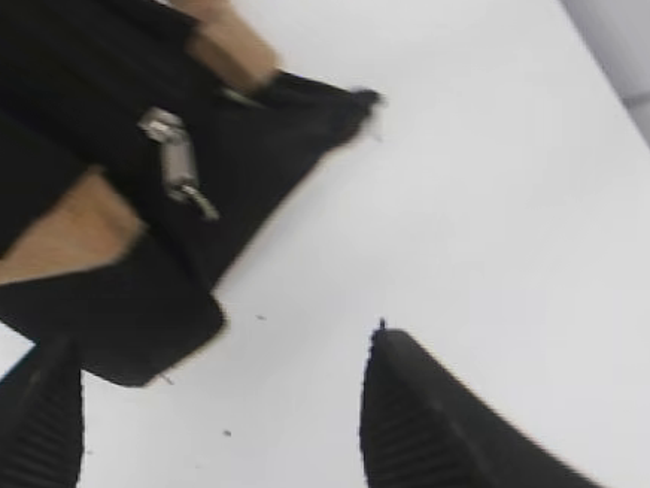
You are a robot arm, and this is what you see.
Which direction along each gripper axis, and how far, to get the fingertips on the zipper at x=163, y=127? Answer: 26 mm left, 21 mm down, 233 mm forward
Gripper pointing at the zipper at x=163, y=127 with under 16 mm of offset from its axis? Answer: No
